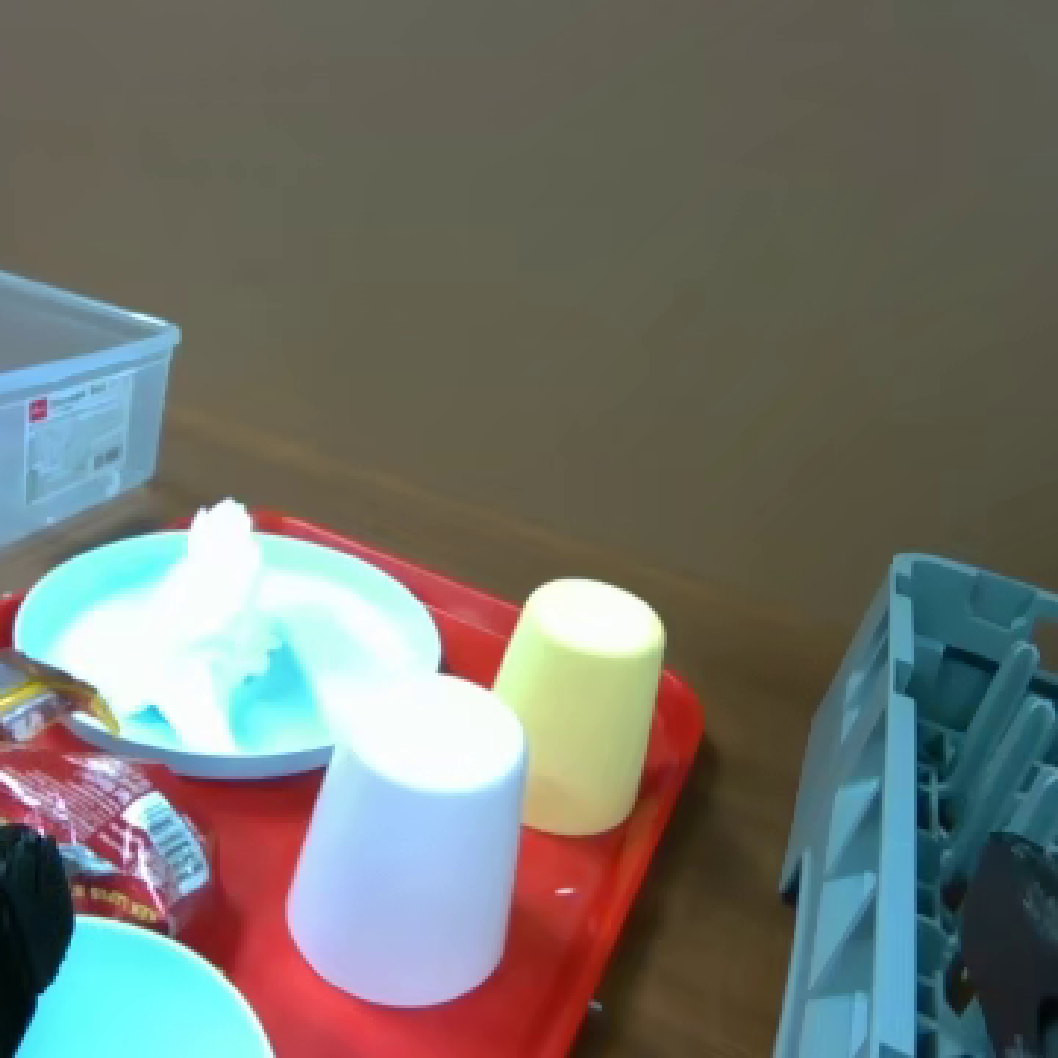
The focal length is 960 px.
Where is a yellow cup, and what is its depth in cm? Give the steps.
Position in the image: (580, 674)
Edge pixels: (552, 829), (593, 583)
Apparent size = sqrt((593 - 552)^2 + (829 - 583)^2) = 249 px
Actual size ≈ 9.7 cm
Distance = focal length * actual size / apparent size = 960 * 9.7 / 249 = 37.4 cm
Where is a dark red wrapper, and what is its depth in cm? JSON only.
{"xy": [83, 794], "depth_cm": 28.4}
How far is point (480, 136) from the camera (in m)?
0.590
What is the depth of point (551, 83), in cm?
56.5
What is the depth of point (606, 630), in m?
0.361
